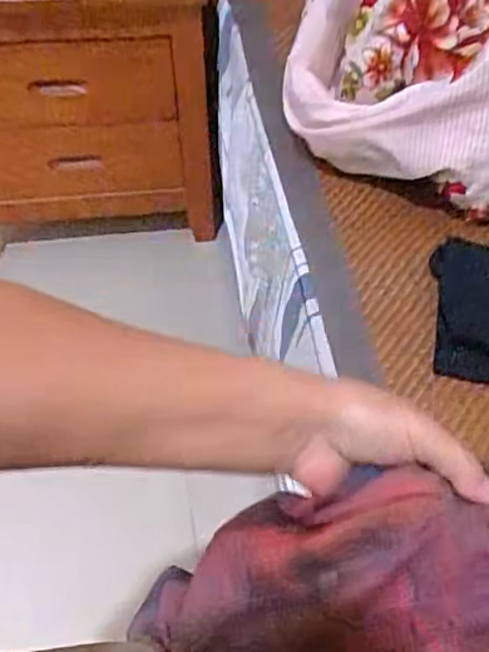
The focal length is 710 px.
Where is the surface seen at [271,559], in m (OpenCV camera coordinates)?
(0.016, 0.143, 0.418)

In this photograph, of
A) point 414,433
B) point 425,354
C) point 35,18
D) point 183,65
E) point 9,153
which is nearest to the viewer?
point 414,433

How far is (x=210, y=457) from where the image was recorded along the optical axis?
0.36 meters

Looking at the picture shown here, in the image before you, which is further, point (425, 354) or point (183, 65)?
point (183, 65)

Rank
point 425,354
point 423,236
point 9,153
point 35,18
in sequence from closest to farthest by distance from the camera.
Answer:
point 425,354, point 423,236, point 35,18, point 9,153

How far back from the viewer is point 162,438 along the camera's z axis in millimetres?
353

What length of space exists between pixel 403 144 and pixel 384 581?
513 mm

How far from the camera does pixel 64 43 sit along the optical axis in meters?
1.22

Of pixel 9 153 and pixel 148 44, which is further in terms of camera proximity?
pixel 9 153

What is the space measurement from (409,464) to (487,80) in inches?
18.99

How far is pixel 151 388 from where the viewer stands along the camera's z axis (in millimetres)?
349

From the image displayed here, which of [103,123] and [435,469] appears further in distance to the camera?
[103,123]

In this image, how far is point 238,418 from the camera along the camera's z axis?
0.35 metres

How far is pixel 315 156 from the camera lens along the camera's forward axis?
84.4 centimetres

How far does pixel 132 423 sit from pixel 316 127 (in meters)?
0.53

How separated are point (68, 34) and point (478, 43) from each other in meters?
0.69

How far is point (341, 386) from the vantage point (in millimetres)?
354

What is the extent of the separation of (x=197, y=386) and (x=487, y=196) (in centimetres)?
51.3

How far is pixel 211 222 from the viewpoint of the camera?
1505 millimetres

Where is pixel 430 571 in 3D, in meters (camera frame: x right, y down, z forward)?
(0.095, 0.125, 0.344)

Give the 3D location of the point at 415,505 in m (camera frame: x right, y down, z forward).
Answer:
(0.087, 0.091, 0.346)

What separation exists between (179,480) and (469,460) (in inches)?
21.07

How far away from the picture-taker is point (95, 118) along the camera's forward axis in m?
1.35
